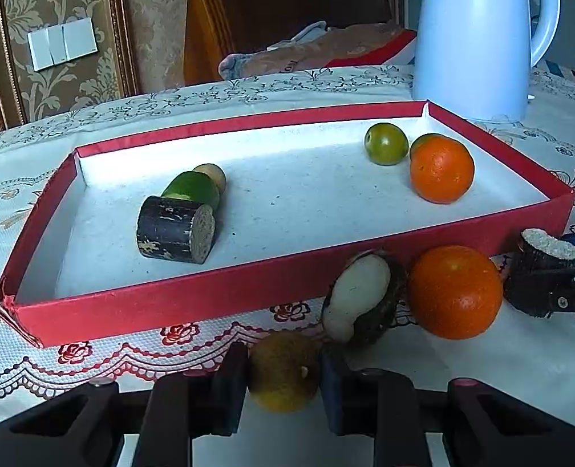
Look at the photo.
In this picture, how far from the camera is point (444, 378)? Give it in meters. Roughly is fine. 0.16
Please determine how far apart point (284, 385) and point (421, 372) are. Give it in meters. Roughly is fine. 0.07
Find the distance between point (126, 53) and the camera. Give it in meters. Roughly is fine. 0.97
Is point (410, 362) more remote from the camera than point (427, 22)? no
how far is it point (444, 378) to point (303, 434)
Give it in meters. Roughly is fine. 0.06
In this image, is point (421, 372) over 0.072 metres away from the camera? yes
For this image, determine the depth of point (303, 434). Give it in meters. Roughly is fine. 0.14
What's the camera depth reading for point (284, 385)? Give it in meters. Roughly is fine. 0.13
